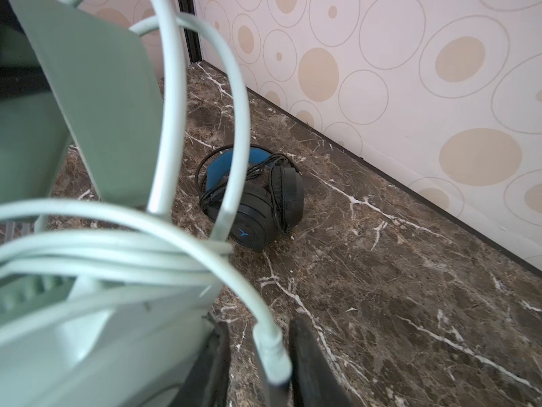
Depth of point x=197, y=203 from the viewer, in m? Point x=197, y=203 sits about 0.428 meters away.
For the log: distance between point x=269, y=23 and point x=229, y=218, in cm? ~58.3 centimeters
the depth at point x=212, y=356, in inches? Roughly 2.8 inches.
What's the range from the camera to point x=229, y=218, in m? Close to 0.085 meters.
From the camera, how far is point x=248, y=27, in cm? Around 55.8 centimeters.
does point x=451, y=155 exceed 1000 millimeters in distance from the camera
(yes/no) No.
